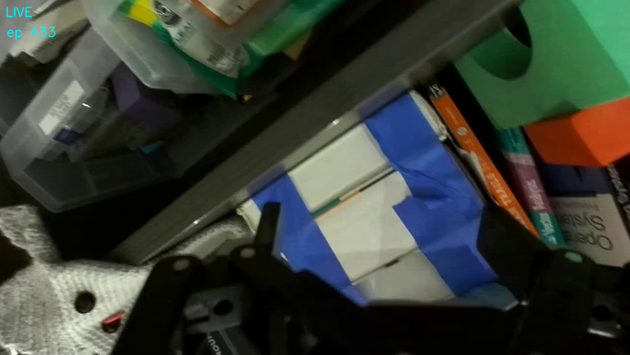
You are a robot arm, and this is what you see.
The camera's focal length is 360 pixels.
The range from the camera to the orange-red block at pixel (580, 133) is 22 cm.
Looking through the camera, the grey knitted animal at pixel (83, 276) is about 31 cm away.
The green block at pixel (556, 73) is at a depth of 22 cm.
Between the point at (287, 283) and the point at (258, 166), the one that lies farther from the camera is the point at (258, 166).
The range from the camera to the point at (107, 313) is 34 cm.
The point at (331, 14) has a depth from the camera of 37 cm.
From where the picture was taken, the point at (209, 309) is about 11 cm away.
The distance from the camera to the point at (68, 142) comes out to 47 cm.
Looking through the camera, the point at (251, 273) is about 10 cm away.
